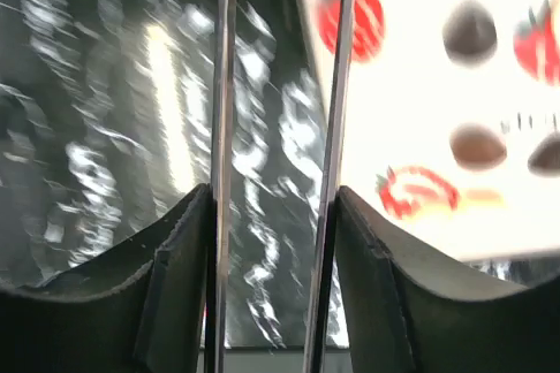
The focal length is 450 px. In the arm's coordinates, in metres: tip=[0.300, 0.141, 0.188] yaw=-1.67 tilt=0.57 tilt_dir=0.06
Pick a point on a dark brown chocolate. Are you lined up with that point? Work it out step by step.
Dark brown chocolate: at (558, 155)
Going straight down, the gripper lands at: (301, 85)
Error right in the picture ≈ 0.180 m
Error up in the picture ≈ -0.046 m
Picture right, in the arm's axes = (cos(yaw), sin(yaw)) = (cos(-1.67), sin(-1.67)) = (-0.099, -0.995)
Picture up, in the arm's axes = (-sin(yaw), cos(yaw)) = (0.995, -0.099)
Move = error right * picture right + error up * picture up = 0.180 * (-0.099, -0.995) + (-0.046) * (0.995, -0.099) = (-0.064, -0.175) m
Target = tip + move = (0.300, 0.141) + (-0.064, -0.175) = (0.236, -0.034) m
Length of the move = sqrt((-0.064)^2 + (-0.175)^2) = 0.186 m
Lined up (within 0.02 m)? 0.186 >= 0.02, so no
